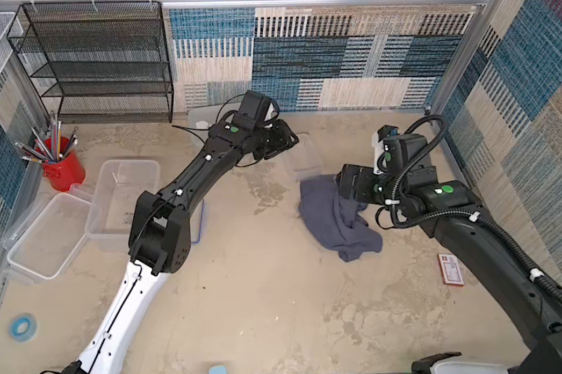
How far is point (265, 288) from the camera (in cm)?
90.2
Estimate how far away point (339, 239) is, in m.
0.92
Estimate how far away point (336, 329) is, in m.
0.84
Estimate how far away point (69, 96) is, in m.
1.17
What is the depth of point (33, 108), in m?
1.18
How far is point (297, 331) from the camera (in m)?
0.84
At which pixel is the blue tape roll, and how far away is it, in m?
(22, 328), 0.847 m
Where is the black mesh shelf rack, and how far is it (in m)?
(96, 68), 1.137 m
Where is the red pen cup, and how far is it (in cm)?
(63, 172), 100.5 cm
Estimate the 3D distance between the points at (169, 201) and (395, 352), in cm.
55.8
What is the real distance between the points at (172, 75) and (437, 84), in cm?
77.0
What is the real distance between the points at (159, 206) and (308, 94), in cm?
70.2
